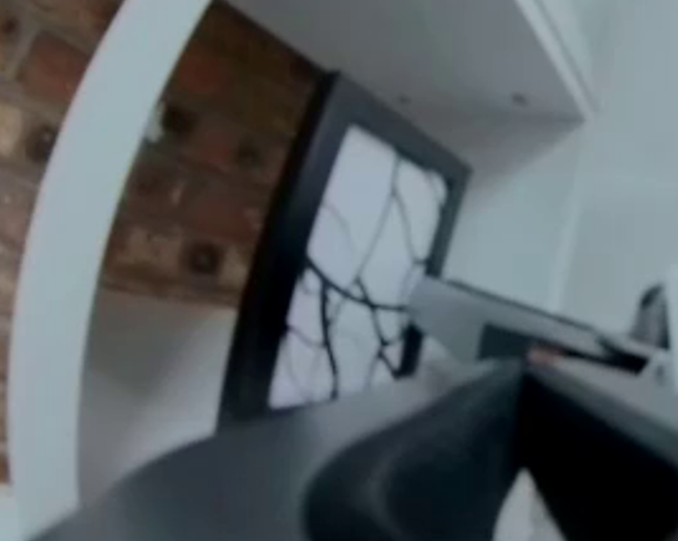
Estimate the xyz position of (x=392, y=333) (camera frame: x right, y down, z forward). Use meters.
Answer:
(0.027, 0.034, 0.212)

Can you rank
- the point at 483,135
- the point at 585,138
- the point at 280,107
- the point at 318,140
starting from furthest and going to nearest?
1. the point at 280,107
2. the point at 483,135
3. the point at 585,138
4. the point at 318,140

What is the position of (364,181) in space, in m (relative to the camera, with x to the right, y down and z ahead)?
(0.010, -0.040, 0.177)

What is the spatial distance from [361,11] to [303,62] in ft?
0.695

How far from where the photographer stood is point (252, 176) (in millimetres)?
429

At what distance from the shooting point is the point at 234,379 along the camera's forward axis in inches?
6.66

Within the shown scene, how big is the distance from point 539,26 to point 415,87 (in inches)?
5.97

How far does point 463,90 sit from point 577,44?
0.333ft

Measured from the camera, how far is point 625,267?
0.581 metres

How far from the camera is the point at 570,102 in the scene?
0.729 feet

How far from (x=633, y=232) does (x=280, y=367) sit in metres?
0.697

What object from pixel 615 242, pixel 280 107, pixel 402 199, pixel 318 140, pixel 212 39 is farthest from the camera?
pixel 615 242

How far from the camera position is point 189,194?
1.314 feet

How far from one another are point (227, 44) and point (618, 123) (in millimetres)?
735

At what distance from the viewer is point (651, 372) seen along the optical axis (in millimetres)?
99

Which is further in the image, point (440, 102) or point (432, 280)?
point (440, 102)

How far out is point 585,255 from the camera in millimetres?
637

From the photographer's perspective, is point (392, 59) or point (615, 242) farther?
point (615, 242)

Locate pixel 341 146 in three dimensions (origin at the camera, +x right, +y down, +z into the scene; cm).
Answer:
(-0.1, -5.2, 16.3)

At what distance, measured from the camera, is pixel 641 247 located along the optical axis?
1.846ft

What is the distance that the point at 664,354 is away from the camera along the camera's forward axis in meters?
0.099

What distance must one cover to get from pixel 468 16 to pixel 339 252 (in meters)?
0.148

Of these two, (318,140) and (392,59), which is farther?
(392,59)
